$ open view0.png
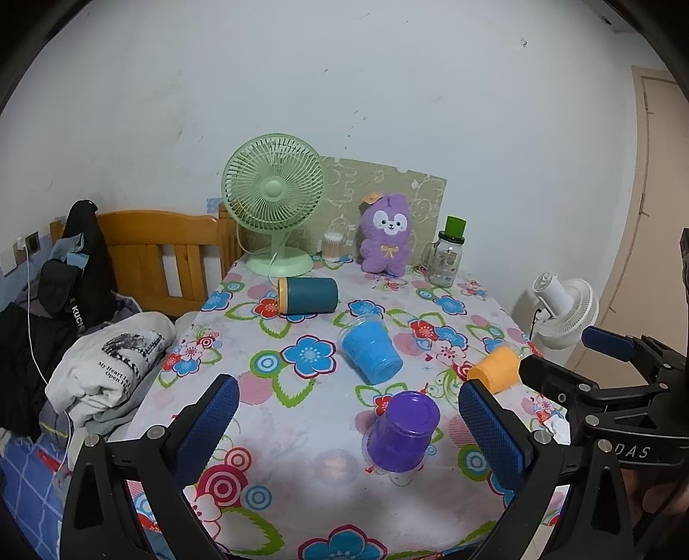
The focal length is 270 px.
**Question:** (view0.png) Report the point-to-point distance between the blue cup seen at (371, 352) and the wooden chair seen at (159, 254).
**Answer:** Approx. 76.3 cm

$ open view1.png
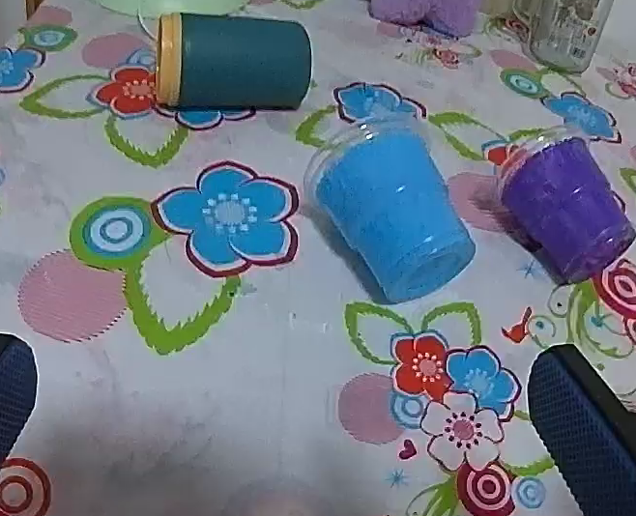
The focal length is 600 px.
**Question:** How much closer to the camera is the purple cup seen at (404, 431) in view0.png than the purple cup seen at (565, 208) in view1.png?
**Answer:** 11.6 cm

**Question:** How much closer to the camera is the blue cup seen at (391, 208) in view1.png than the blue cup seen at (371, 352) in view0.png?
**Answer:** 5.3 cm

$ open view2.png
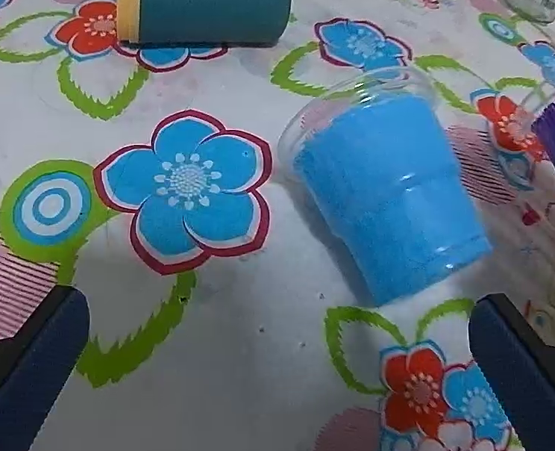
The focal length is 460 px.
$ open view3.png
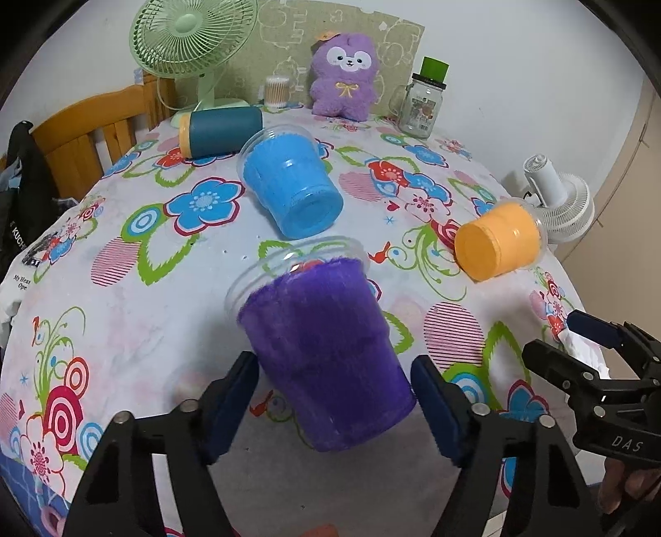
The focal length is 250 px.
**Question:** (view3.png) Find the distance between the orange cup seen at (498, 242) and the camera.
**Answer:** Approx. 17.3 cm

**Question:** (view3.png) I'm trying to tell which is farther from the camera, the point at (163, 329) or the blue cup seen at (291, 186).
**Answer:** The blue cup seen at (291, 186)

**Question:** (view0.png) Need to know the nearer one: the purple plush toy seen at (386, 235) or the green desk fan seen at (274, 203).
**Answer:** The green desk fan

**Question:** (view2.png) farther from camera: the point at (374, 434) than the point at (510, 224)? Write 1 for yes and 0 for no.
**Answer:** 0

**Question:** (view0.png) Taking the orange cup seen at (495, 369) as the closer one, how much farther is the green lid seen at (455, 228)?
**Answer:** Approx. 28.5 cm

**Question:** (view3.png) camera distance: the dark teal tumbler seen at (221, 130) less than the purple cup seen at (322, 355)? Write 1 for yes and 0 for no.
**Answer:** 0

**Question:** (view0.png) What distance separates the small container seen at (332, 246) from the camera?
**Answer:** Approx. 71.5 cm

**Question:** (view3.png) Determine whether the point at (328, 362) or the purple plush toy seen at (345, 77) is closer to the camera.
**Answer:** The point at (328, 362)

